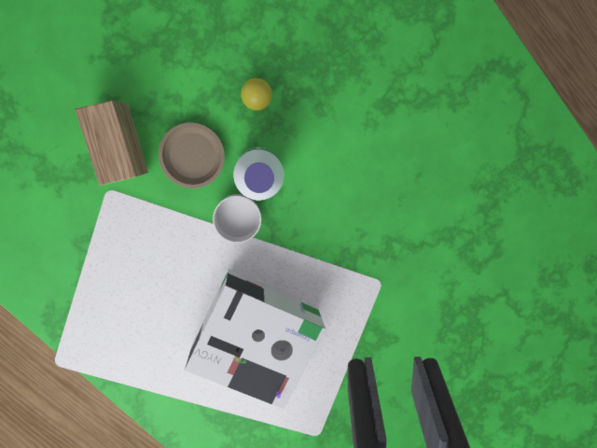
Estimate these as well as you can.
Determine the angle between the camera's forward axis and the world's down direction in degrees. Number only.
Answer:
12
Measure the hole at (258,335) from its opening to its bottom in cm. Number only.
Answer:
2.3
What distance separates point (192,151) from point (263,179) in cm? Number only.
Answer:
14.5
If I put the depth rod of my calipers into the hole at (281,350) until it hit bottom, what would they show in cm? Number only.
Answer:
3.0
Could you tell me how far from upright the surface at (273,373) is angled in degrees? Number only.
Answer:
90
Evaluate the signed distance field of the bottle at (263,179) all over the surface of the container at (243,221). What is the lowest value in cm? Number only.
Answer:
0.8
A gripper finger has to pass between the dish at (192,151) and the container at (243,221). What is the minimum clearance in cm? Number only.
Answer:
2.5
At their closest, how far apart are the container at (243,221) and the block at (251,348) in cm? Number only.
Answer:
4.1
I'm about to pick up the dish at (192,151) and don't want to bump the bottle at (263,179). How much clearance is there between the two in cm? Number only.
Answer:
1.5
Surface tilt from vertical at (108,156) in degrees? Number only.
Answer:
90
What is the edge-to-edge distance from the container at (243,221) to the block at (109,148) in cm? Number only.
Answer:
9.1
